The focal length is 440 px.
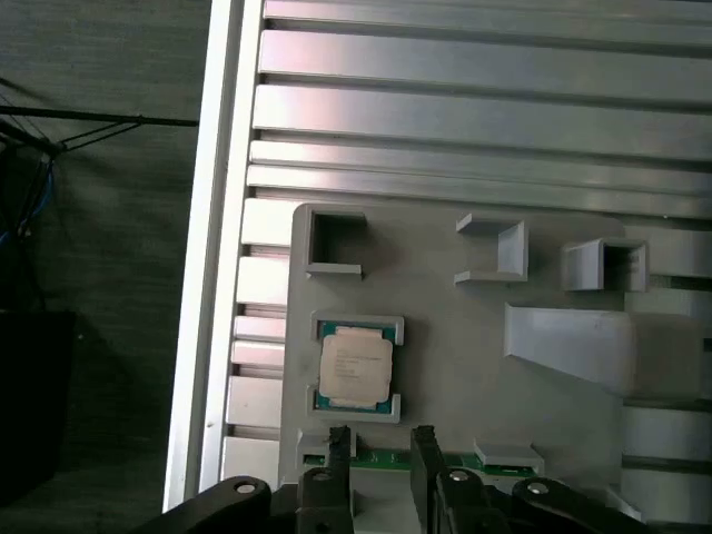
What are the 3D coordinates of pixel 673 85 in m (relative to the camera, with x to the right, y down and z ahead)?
(0.215, -0.125, 0.294)

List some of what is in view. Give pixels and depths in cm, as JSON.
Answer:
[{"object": "cpu", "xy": [356, 371], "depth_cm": 26.6}]

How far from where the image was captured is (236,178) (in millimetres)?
298

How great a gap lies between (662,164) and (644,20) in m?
0.10

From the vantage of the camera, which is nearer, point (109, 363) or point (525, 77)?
point (525, 77)

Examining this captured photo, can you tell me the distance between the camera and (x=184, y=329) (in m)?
0.29

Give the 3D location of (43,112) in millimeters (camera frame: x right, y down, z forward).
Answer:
(-650, -332, 915)

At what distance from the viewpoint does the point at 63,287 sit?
3.736 ft

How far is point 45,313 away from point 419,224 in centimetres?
107.4

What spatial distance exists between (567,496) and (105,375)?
1.24 meters

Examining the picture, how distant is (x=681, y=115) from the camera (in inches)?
11.52

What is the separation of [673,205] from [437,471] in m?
0.27

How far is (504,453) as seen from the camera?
26.2 centimetres

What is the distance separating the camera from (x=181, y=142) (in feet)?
3.81

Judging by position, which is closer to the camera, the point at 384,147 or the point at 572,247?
the point at 572,247

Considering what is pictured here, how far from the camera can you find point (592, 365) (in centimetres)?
16.6

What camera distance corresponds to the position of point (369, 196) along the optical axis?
0.30 meters

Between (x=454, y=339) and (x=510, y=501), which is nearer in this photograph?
(x=510, y=501)
